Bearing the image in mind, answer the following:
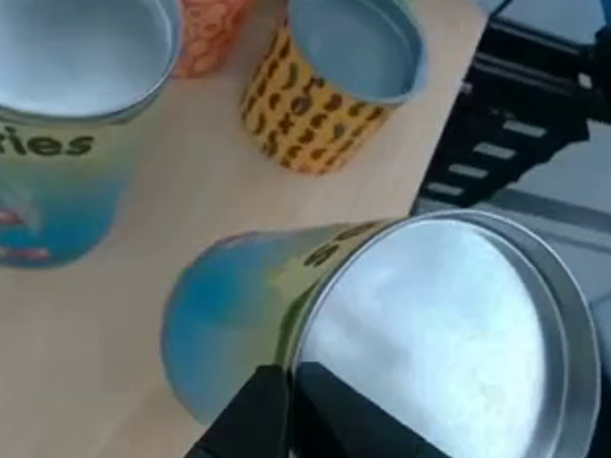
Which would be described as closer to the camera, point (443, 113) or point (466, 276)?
point (466, 276)

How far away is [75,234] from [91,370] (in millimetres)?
48

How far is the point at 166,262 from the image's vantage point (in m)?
0.240

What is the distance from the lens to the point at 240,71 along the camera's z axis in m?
0.295

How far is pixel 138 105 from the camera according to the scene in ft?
0.494

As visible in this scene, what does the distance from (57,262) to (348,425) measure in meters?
0.165

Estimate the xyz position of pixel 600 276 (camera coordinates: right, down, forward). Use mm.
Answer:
(791, 132, 1820)

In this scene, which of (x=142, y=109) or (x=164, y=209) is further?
(x=164, y=209)

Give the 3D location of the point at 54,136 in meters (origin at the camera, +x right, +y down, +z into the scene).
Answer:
(-0.059, -0.022, 0.146)

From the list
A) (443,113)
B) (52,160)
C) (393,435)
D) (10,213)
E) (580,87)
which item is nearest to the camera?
(393,435)

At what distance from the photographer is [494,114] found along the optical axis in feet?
2.045

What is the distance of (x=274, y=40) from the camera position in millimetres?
262

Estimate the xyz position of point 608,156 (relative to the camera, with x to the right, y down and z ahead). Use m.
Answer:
(0.892, -0.211, 2.032)

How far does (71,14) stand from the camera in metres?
0.151

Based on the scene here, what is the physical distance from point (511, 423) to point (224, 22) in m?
0.194

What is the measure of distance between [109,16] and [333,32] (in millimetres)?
125

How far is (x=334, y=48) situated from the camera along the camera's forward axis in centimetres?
25.9

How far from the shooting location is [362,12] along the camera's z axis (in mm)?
276

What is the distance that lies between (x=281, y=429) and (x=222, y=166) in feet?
0.662

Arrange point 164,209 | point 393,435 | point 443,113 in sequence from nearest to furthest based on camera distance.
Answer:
1. point 393,435
2. point 164,209
3. point 443,113

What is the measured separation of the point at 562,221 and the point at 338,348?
72.52 inches

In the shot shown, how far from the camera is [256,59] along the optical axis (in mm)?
302

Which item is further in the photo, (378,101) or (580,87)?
(580,87)
